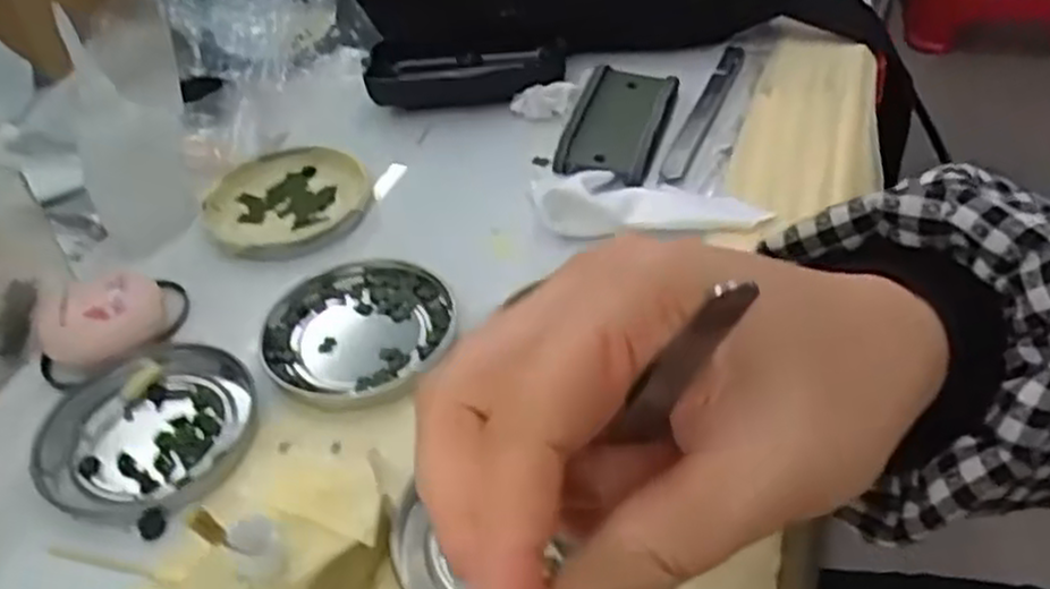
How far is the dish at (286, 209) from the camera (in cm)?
42.4
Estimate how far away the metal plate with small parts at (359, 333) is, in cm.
35.7
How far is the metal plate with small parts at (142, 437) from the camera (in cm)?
32.8
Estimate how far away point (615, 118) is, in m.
0.434
